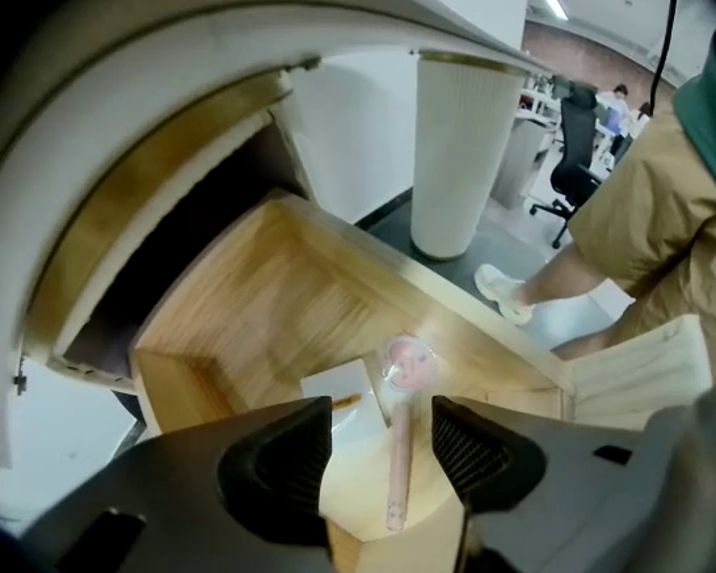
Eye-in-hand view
Operator: Check whether the distance from the camera to the white card at column 340, row 390 exceeds 410 millimeters. (yes/no)
Robot: no
Operator: Say the depth of the white pedestal at column 463, row 140. (in mm) Just the number.
Robot: 391
Operator: For this image, determine the depth of the spot at column 352, row 178. (in mm) Just the number.
Robot: 719
Operator: does the camera sit more than 100 millimeters from the drawer at column 222, row 298
(yes/no)
Robot: yes
